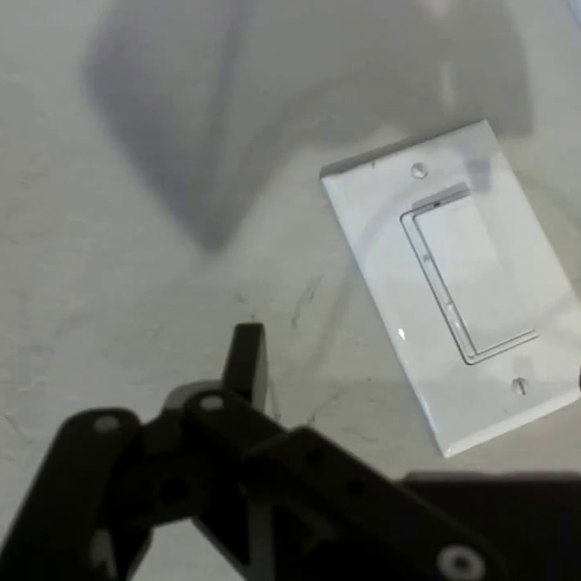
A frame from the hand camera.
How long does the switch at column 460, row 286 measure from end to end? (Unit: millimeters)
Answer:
It's 124 mm long.
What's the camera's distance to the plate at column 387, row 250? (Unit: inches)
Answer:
Close to 9 in.
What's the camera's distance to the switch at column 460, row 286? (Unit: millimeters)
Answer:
It's 232 mm away.
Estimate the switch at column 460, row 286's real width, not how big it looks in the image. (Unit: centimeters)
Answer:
Probably around 8 cm.
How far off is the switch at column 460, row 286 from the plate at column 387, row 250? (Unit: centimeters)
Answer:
Around 3 cm, point to point.
